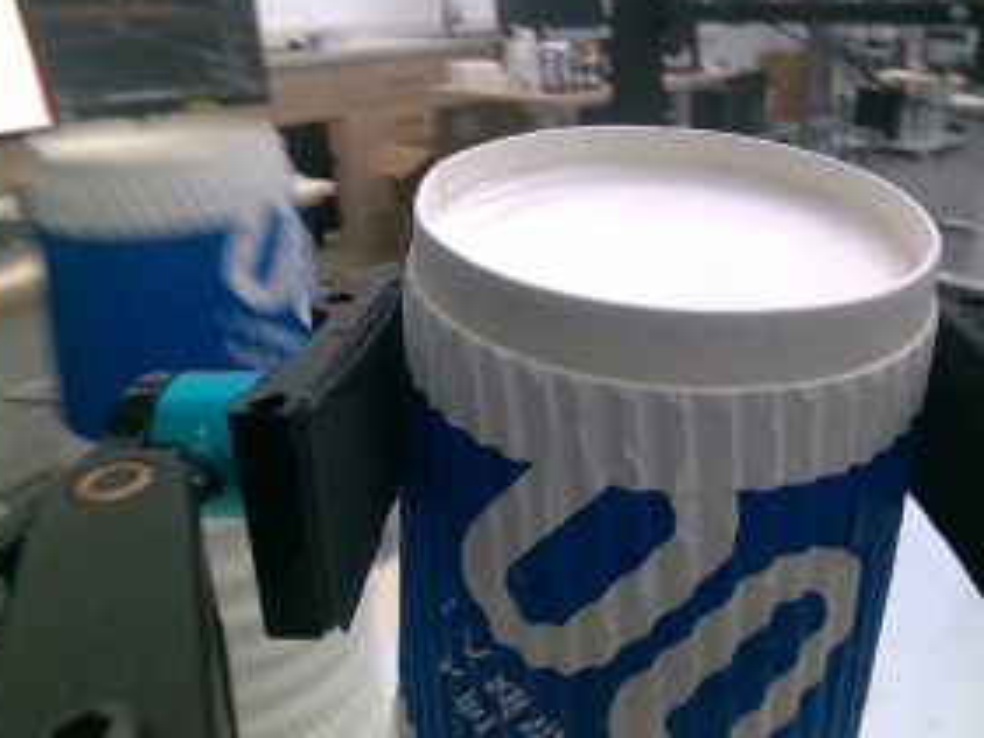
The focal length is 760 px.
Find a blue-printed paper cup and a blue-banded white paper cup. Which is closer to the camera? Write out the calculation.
Blue-printed paper cup: pixel (688, 554), depth ≈ 7.3 cm
Blue-banded white paper cup: pixel (176, 250), depth ≈ 18.3 cm
Comparison: 7.3 < 18.3
Answer: blue-printed paper cup
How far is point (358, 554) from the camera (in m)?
0.082
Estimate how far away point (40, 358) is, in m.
1.619
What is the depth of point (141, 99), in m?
1.654
